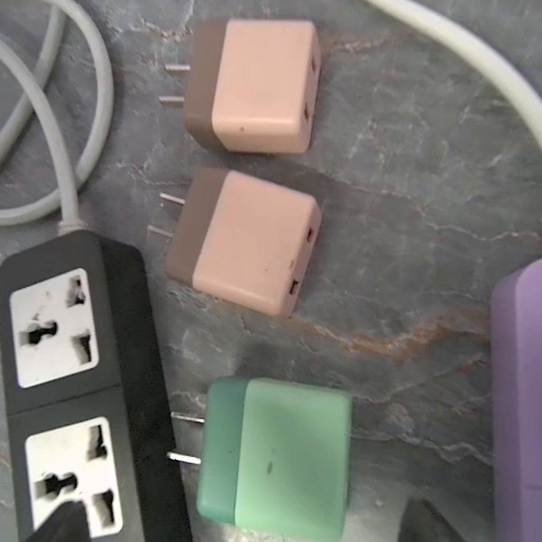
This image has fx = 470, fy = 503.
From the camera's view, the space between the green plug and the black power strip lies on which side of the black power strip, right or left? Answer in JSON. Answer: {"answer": "right"}
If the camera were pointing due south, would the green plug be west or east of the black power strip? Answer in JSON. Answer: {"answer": "west"}
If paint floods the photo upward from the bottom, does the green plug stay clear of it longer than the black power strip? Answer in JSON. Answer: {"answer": "no"}
